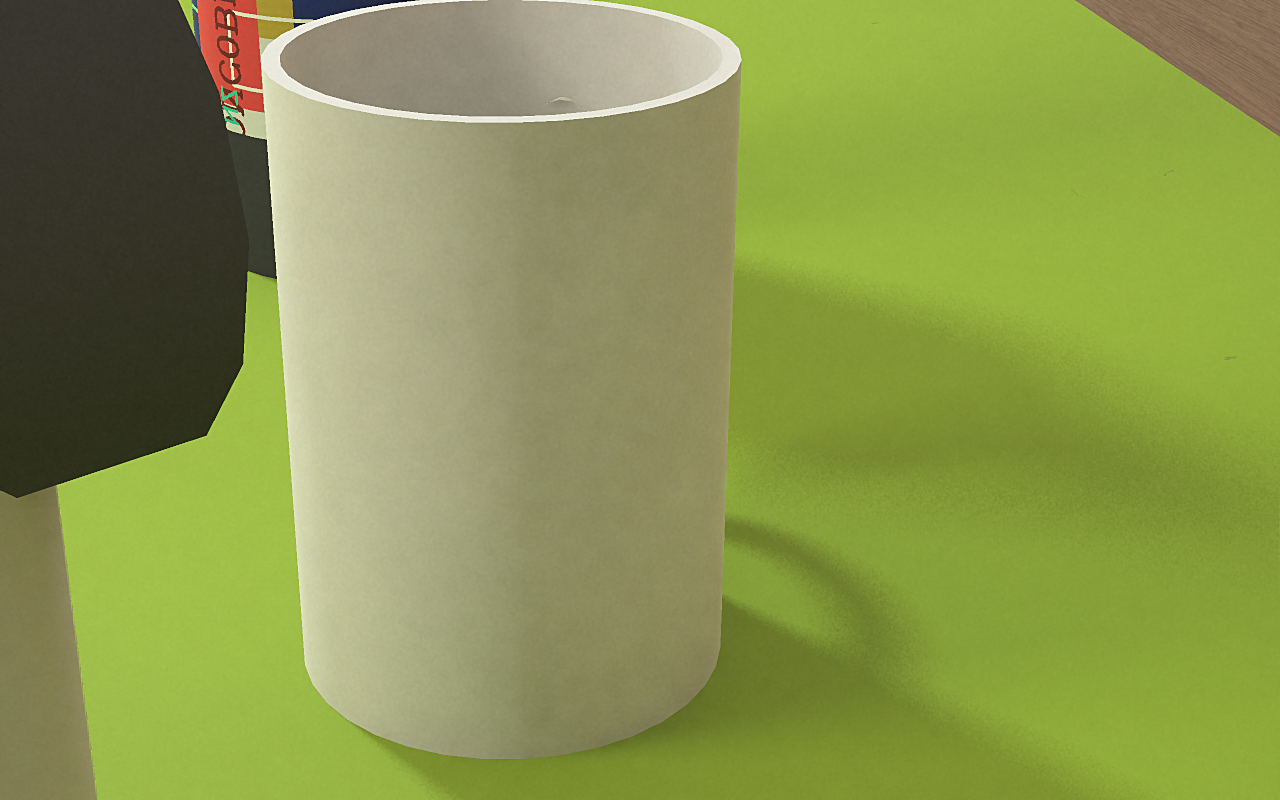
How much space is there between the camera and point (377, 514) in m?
0.316

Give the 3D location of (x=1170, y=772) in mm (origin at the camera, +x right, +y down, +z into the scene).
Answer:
(91, 64, 329)

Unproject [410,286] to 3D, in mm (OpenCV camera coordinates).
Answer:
(-35, -17, 295)

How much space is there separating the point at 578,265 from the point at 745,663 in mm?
99

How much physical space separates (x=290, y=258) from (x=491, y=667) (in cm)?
7.6

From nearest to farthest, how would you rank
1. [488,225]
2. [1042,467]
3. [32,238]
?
[32,238]
[488,225]
[1042,467]

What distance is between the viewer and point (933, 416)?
1.495 feet

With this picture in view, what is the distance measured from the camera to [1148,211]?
58.9cm

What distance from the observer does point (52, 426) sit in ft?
0.557

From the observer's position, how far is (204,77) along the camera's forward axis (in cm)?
17.0

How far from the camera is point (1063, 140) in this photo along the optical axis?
654 millimetres

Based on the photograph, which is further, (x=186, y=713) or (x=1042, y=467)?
(x=1042, y=467)

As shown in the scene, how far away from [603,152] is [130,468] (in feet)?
0.600

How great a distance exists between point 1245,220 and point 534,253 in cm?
35.5

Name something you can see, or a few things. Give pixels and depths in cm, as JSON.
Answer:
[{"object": "mug", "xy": [506, 363], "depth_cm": 29.8}]

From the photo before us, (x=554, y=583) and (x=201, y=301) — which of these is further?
(x=554, y=583)

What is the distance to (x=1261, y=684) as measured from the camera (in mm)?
354

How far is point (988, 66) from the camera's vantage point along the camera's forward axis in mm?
738
